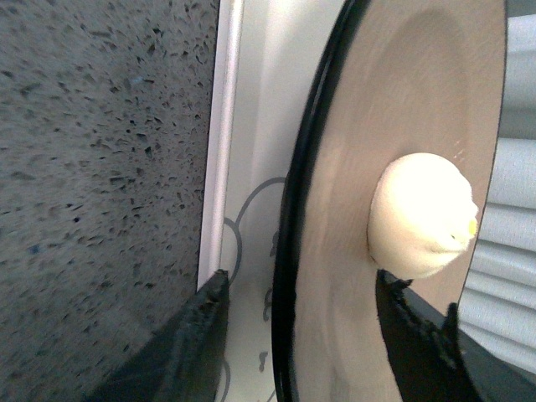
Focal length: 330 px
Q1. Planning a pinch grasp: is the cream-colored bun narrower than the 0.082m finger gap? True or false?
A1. true

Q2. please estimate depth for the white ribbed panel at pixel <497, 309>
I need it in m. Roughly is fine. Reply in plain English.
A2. The picture puts the white ribbed panel at pixel <497, 309> at a depth of 0.32m.

